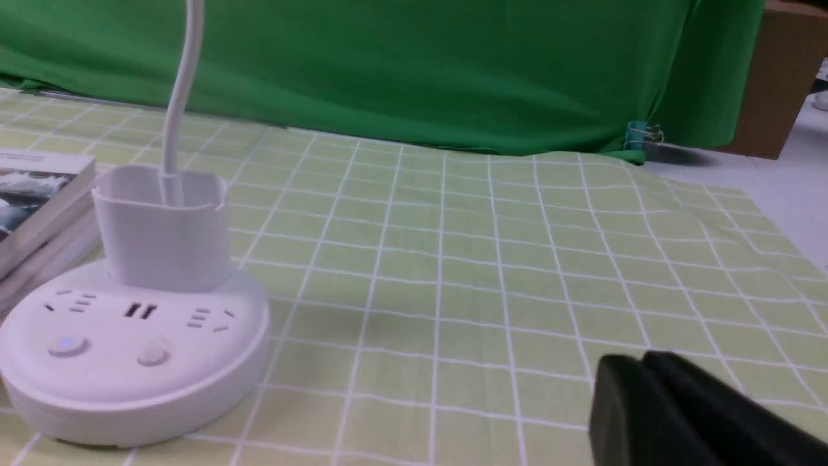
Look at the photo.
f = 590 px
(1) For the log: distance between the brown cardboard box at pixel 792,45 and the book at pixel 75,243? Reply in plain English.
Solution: Estimated: 0.728 m.
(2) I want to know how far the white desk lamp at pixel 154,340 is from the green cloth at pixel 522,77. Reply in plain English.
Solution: About 0.446 m.
